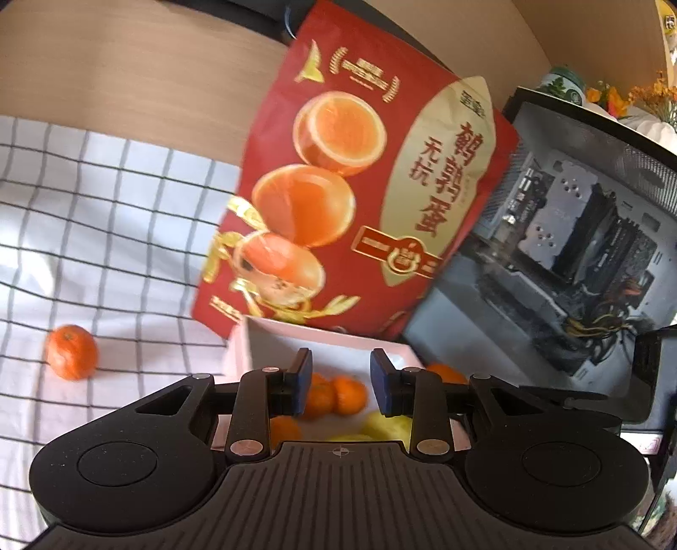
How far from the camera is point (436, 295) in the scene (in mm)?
415

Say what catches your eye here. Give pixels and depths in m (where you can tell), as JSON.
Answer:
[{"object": "yellow fruit", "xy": [387, 425], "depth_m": 0.253}, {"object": "tall red snack bag", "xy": [360, 190], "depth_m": 0.272}, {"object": "checked cloth", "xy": [106, 219], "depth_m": 0.257}, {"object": "glass-sided computer case", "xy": [571, 262]}]

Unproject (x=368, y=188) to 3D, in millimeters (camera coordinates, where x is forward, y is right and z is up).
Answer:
(273, 26, 81)

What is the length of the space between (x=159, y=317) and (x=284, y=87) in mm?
255

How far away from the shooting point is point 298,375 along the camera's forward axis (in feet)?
0.35

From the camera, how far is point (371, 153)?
26.0 cm

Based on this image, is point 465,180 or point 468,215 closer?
point 465,180

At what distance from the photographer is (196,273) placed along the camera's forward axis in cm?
33.3

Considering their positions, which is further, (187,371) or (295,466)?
(187,371)

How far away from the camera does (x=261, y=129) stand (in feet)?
0.79

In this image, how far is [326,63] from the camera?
0.22 m

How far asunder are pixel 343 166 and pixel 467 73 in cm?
26.4

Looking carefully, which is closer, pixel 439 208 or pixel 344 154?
pixel 344 154

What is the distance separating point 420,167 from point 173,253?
10.75 inches

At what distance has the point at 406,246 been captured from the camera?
31.5 centimetres

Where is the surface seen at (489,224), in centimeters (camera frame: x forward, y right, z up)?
(40.5, 21.1, 7.6)

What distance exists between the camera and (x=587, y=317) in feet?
0.95

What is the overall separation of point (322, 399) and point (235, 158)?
25.6cm
